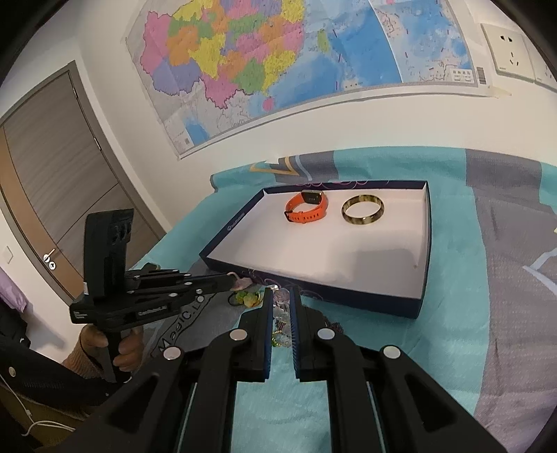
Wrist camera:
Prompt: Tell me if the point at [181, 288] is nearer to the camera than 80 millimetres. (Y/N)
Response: N

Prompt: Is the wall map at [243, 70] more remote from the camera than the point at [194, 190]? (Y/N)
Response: N

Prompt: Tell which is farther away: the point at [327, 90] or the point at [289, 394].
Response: The point at [327, 90]

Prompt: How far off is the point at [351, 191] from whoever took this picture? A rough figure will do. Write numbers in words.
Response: Three hundred seven millimetres

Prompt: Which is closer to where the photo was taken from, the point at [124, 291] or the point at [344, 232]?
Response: The point at [124, 291]

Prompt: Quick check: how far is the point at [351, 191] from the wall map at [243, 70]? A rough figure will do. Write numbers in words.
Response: Three hundred fifty-three millimetres

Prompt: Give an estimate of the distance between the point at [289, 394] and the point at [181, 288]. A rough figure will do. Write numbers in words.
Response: One hundred thirty-eight millimetres

